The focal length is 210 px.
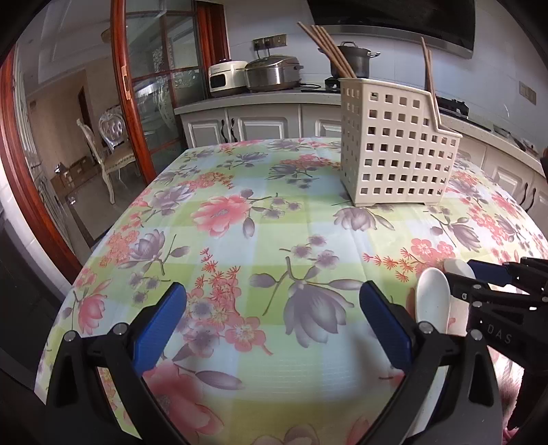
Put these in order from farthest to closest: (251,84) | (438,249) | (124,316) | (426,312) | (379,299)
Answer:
1. (251,84)
2. (438,249)
3. (124,316)
4. (426,312)
5. (379,299)

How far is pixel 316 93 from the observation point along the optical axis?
67.0 cm

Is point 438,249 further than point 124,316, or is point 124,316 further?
point 438,249

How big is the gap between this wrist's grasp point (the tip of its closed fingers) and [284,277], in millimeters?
48

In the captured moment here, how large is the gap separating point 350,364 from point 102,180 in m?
4.108

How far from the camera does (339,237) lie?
0.206m

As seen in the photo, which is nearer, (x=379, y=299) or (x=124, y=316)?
(x=379, y=299)

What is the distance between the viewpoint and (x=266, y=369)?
0.116m

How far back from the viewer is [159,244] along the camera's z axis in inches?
8.75

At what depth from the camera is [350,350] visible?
0.120 metres

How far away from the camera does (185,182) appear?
13.59 inches

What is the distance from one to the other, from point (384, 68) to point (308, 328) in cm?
133.5

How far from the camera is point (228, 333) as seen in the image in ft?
0.456

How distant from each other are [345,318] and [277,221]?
0.129 metres

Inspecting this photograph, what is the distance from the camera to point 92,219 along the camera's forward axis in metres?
1.757

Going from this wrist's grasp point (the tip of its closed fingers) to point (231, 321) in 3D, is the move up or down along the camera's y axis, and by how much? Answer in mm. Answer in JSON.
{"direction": "down", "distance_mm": 38}

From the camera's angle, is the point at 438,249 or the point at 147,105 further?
the point at 147,105

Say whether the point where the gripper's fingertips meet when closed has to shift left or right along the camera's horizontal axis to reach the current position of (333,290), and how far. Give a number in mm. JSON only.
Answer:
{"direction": "right", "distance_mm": 49}

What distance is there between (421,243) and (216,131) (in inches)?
42.16

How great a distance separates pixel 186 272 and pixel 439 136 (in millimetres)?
310

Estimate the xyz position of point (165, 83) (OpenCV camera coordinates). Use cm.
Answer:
(-70.8, -93.6, 103.2)

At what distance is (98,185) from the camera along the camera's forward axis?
8.494ft

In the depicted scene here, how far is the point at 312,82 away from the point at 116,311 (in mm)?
1434

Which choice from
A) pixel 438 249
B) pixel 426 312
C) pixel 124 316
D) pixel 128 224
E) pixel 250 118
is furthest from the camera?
pixel 250 118

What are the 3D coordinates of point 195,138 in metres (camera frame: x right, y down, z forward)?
(-0.454, -0.512, 1.110)

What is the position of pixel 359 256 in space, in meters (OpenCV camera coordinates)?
(0.080, 0.029, 0.185)

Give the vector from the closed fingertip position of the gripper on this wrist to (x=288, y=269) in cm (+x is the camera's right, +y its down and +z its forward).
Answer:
(1.4, 0.4, 5.2)
